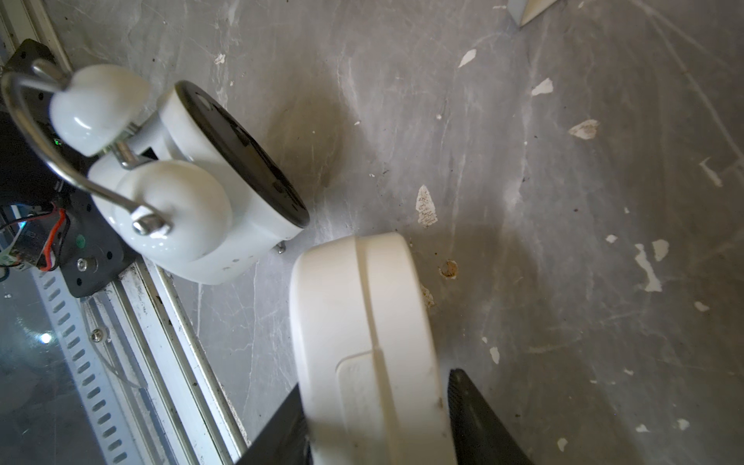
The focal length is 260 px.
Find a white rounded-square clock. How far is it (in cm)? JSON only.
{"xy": [361, 321], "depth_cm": 7.1}
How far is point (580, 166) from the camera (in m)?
0.136
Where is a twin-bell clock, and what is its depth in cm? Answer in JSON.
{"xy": [193, 193], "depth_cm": 8.5}
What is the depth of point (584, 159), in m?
0.135
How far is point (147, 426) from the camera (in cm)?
20.6
